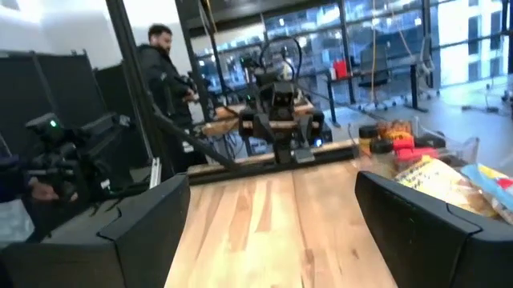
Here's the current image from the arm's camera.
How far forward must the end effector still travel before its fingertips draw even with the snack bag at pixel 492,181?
Approx. 18.2 cm.
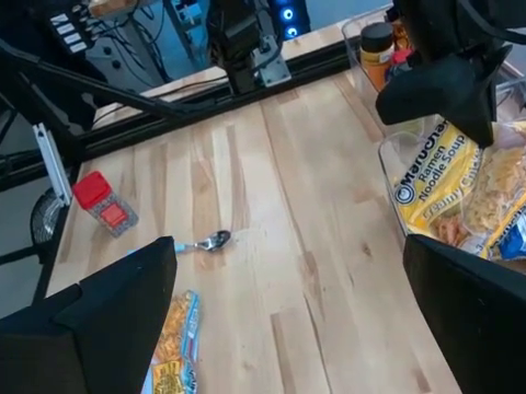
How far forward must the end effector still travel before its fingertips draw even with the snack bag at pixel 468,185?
Approx. 21.0 cm.
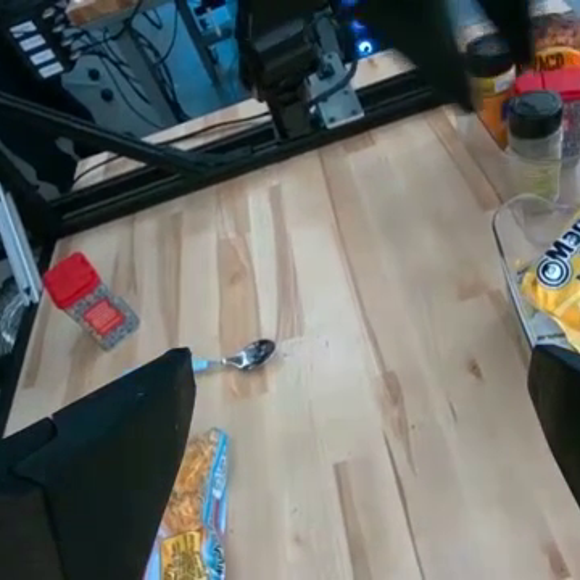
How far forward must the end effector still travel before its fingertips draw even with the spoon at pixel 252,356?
Approx. 33.0 cm.
